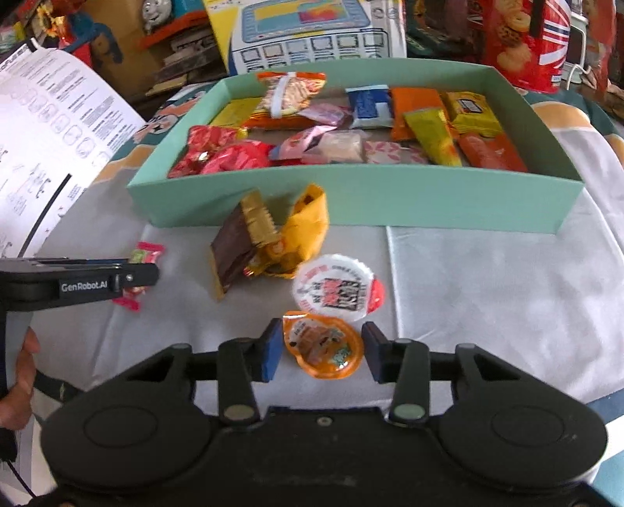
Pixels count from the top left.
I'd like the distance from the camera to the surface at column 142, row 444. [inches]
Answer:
I'd estimate 1.5 in.
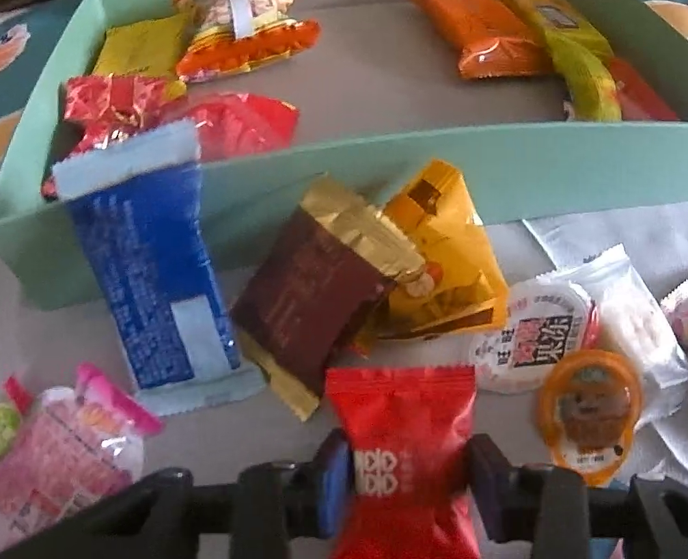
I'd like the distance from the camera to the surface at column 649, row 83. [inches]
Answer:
I'd estimate 11.4 in.
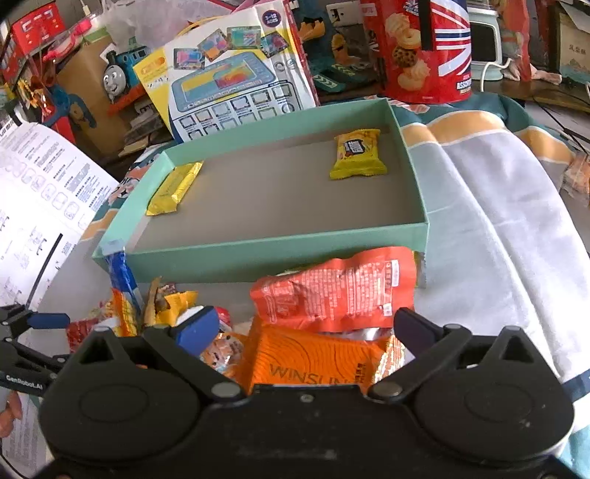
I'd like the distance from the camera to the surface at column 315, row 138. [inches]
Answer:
I'd estimate 15.1 in.
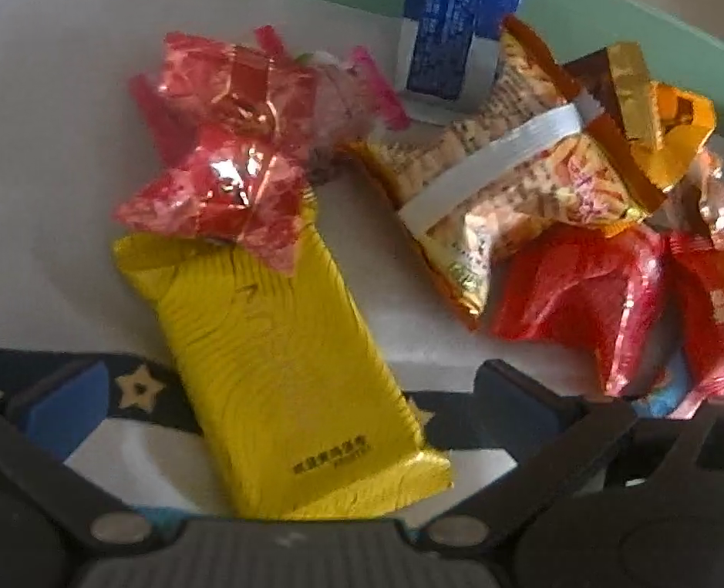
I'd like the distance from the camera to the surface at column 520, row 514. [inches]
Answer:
I'd estimate 2.7 in.
